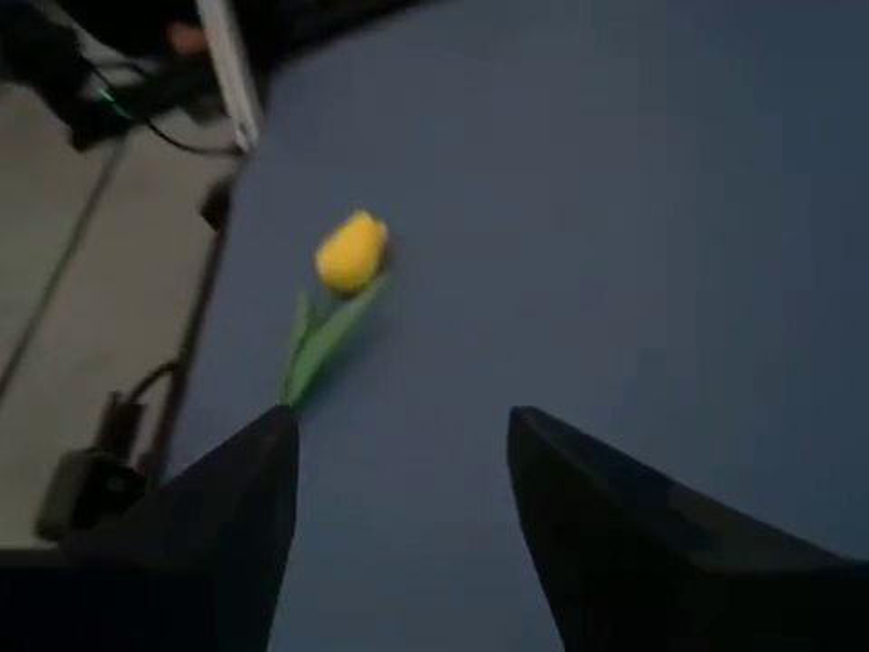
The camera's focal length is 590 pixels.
required jaw opening for the yellow tulip seen at (348, 252): 5.0 centimetres
camera range to the yellow tulip seen at (348, 252): 33.1 centimetres
